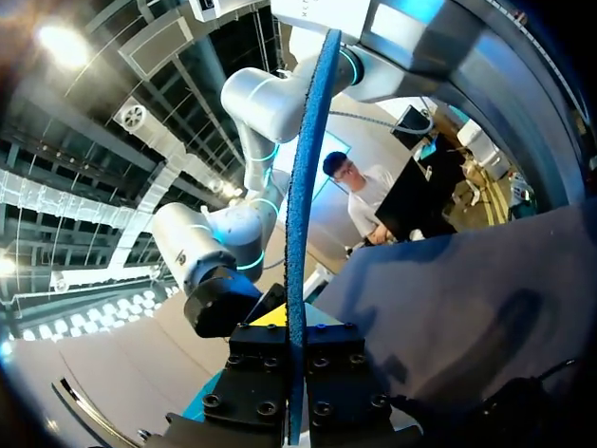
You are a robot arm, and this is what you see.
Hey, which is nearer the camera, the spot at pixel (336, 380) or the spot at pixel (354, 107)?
Closer: the spot at pixel (336, 380)

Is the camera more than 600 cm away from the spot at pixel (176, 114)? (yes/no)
No.

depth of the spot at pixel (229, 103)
Roughly 33.8 cm from the viewpoint.

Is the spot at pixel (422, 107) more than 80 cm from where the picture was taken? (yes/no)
Yes.

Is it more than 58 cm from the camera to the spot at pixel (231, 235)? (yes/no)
No.

